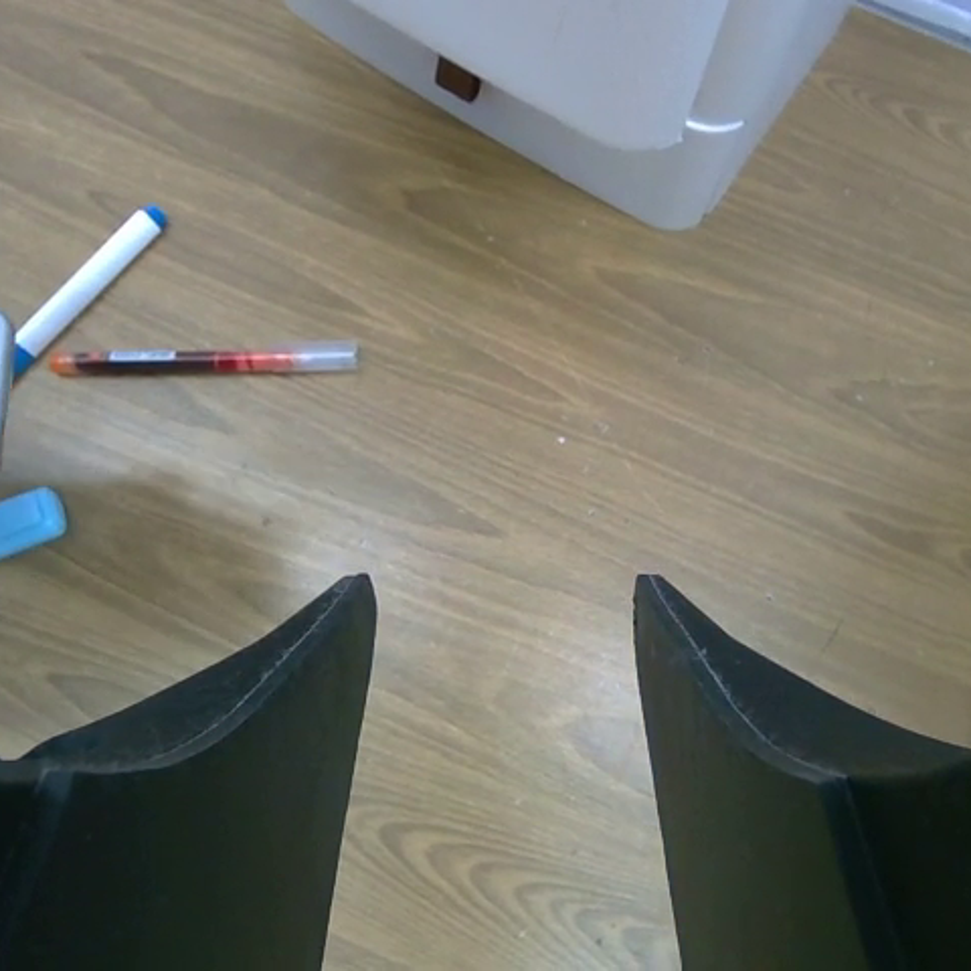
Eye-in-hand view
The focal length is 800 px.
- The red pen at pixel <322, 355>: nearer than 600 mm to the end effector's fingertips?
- yes
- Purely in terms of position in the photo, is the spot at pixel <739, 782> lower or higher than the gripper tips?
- lower
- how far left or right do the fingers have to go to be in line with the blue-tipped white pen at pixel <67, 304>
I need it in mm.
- 213 mm left
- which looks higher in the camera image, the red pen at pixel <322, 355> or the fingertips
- the red pen at pixel <322, 355>
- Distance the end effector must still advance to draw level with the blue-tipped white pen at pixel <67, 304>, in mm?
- ~228 mm
